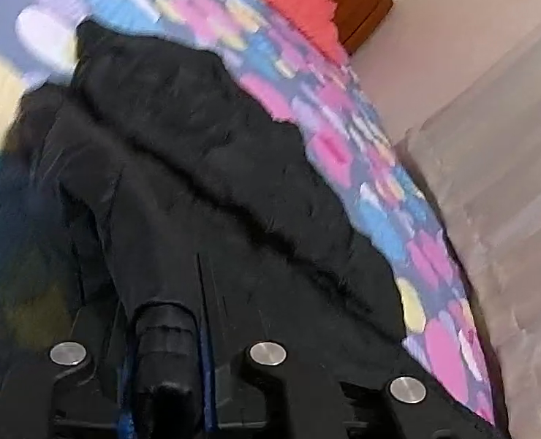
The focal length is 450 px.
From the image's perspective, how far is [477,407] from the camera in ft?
2.341

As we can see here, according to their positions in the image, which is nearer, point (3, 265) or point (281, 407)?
point (281, 407)

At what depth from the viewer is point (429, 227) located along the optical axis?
113.5 cm

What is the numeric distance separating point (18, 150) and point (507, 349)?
3.147ft

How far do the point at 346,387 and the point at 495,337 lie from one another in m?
0.990

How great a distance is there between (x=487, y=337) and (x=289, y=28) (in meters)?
1.098

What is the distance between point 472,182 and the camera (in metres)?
1.170

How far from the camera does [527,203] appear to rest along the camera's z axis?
3.295 feet

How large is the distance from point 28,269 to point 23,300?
0.021 metres

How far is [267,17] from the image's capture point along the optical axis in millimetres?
1241

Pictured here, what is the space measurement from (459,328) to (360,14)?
159.0 cm

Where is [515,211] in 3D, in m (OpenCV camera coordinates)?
(0.630, 0.001, 1.024)

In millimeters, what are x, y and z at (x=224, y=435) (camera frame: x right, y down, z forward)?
(-6, 36, 68)

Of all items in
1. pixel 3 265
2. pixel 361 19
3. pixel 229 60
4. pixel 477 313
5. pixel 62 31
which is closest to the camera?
pixel 3 265

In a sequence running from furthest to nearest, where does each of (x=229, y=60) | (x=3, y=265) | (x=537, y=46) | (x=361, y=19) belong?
1. (x=361, y=19)
2. (x=537, y=46)
3. (x=229, y=60)
4. (x=3, y=265)

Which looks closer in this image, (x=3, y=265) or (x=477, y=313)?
(x=3, y=265)

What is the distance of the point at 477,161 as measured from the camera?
118.2cm

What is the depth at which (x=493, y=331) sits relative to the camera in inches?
36.02

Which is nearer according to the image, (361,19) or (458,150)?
(458,150)

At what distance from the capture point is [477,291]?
102.4 cm

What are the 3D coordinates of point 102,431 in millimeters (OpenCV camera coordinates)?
(-25, 36, 64)

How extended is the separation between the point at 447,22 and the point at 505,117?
66.0 cm

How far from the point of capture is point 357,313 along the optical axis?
1.574 ft
